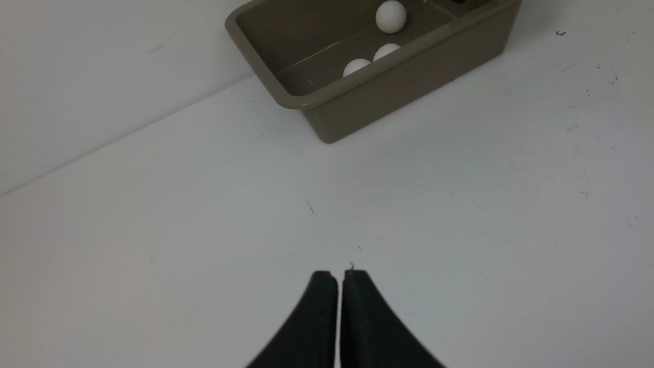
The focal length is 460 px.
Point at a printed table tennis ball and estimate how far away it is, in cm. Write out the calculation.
Location: (394, 19)
Opposite edges: (375, 16), (406, 16)
Size in the image = 406 - 375 = 31 px
True size ≈ 3.9 cm
Distance from the camera = focal length · true size / size in the image = 460 · 3.9 / 31 = 57.9 cm
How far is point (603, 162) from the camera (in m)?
0.42
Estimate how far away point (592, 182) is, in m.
0.41
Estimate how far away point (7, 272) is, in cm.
49.7
